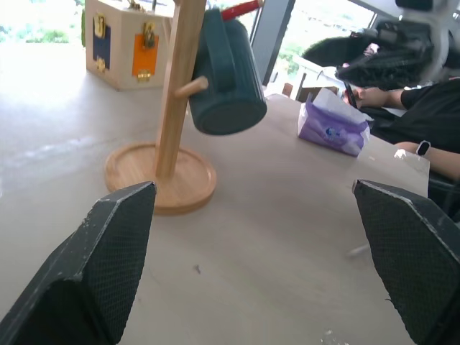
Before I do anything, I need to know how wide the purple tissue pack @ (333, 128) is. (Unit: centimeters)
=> 8.6 cm.
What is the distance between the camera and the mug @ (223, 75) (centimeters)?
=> 23.1 cm.
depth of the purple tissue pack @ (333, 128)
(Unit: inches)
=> 19.9 in.
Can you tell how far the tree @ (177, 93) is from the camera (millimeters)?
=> 251 mm.
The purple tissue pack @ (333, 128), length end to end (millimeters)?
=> 133 mm.
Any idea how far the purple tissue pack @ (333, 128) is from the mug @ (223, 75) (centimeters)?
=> 33.3 cm.
